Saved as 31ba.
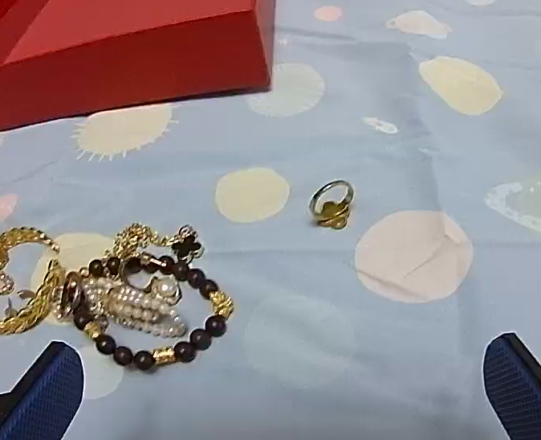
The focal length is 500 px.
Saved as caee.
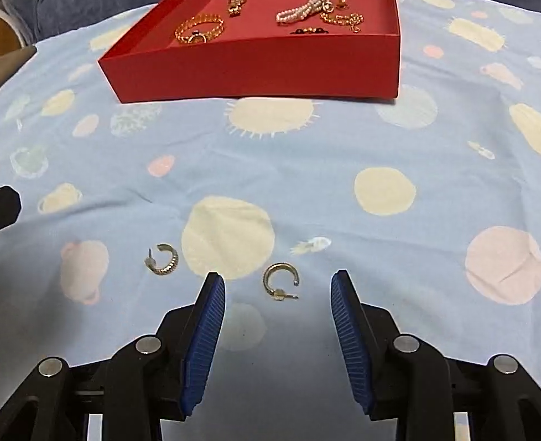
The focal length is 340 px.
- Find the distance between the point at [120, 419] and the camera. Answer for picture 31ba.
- Depth: 171 mm.
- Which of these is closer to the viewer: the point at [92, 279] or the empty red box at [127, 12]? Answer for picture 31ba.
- It looks like the point at [92, 279] is nearer.
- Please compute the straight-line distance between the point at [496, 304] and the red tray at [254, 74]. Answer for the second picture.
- 207 mm or so.
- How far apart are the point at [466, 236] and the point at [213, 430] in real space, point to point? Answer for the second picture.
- I get 153 mm.
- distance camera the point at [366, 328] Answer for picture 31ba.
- The point at [366, 328] sits about 180 mm away.
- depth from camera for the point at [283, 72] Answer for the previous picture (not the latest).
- Its depth is about 285 mm.
